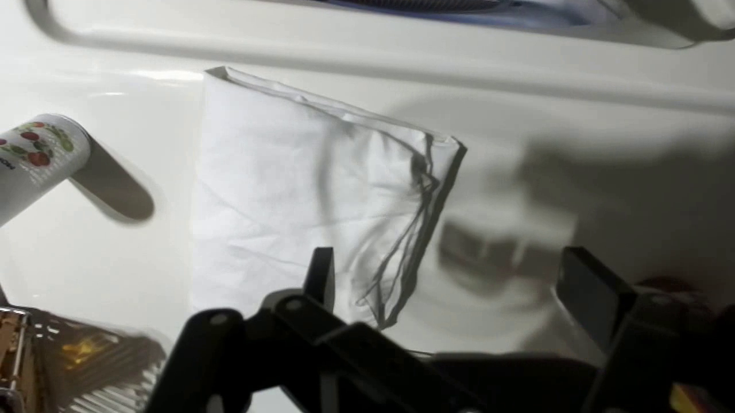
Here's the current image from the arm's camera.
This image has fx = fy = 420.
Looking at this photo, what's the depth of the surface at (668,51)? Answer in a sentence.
The distance from the camera to the surface at (668,51) comes out to 30.7 cm.
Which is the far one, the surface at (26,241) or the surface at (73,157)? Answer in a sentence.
Looking at the surface at (26,241) and the surface at (73,157), the one further back is the surface at (26,241).
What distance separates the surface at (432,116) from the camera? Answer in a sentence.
The depth at the surface at (432,116) is 29.1 cm.
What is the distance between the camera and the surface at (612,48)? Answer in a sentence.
The depth of the surface at (612,48) is 30.6 cm.
